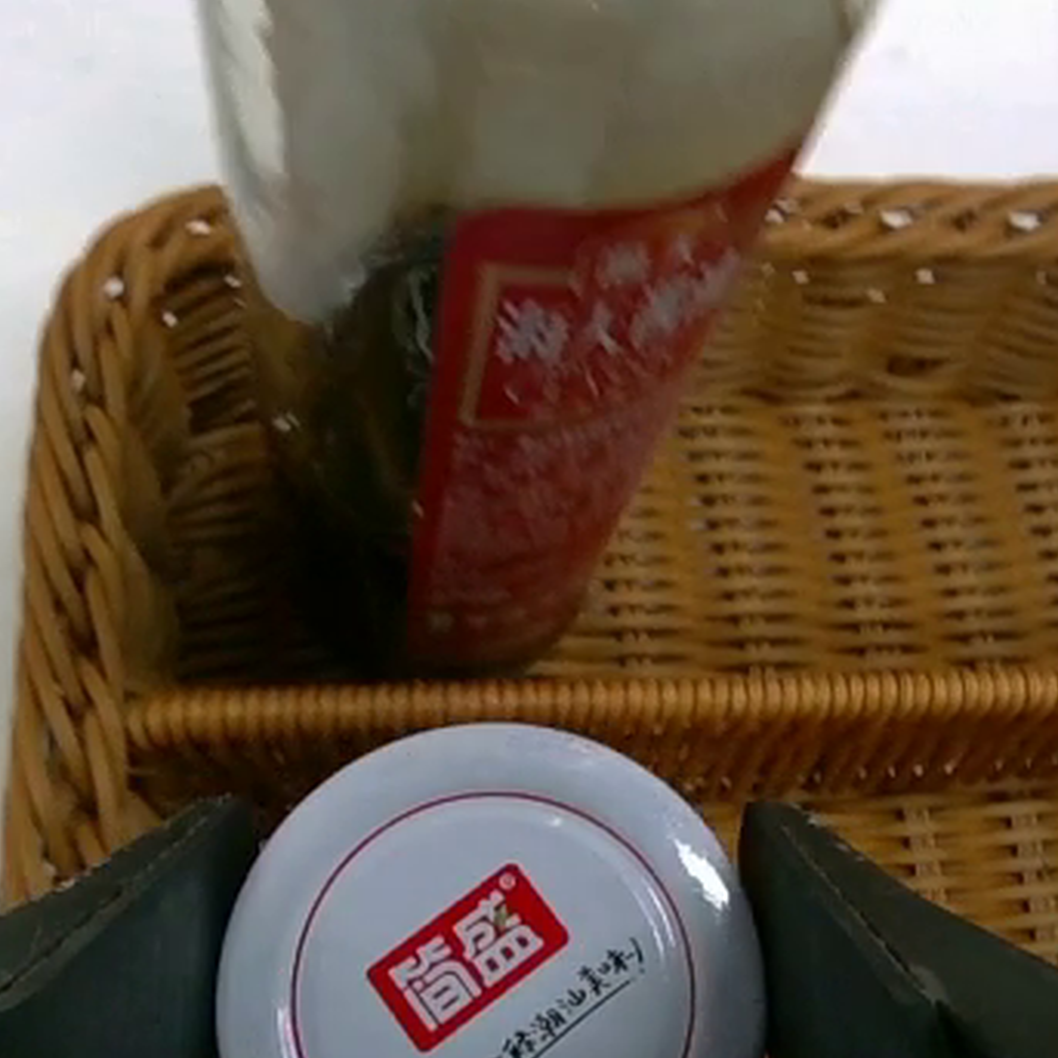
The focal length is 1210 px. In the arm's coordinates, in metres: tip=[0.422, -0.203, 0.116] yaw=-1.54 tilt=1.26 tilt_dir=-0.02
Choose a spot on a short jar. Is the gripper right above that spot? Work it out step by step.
Short jar: at (488, 991)
Going straight down, the gripper lands at: (494, 829)
Gap right in the picture ≈ -0.002 m
Gap up in the picture ≈ -0.023 m
Picture right, in the arm's axes = (cos(yaw), sin(yaw)) = (cos(-1.54), sin(-1.54)) = (0.031, -1.000)
Picture up, in the arm's axes = (-sin(yaw), cos(yaw)) = (1.000, 0.031)
Move = gap right × picture right + gap up × picture up = -0.002 × (0.031, -1.000) + (-0.023) × (1.000, 0.031) = (-0.023, 0.001) m
Goal = tip + move = (0.422, -0.203) + (-0.023, 0.001) = (0.399, -0.202) m
Distance to move = √((-0.023)² + 0.001²) = 0.023 m
Lined up (within 0.02 m)? 0.023 ≥ 0.02, so no
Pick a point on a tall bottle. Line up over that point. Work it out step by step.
Tall bottle: at (498, 309)
Going straight down, the gripper lands at: (494, 829)
Gap right in the picture ≈ -0.005 m
Gap up in the picture ≈ 0.037 m
Picture right, in the arm's axes = (cos(yaw), sin(yaw)) = (cos(-1.54), sin(-1.54)) = (0.031, -1.000)
Picture up, in the arm's axes = (-sin(yaw), cos(yaw)) = (1.000, 0.031)
Move = gap right × picture right + gap up × picture up = -0.005 × (0.031, -1.000) + 0.037 × (1.000, 0.031) = (0.037, 0.006) m
Goal = tip + move = (0.422, -0.203) + (0.037, 0.006) = (0.459, -0.197) m
Distance to move = √(0.037² + 0.006²) = 0.037 m
Lined up before the move (within 0.02 m)? 0.037 ≥ 0.02, so no
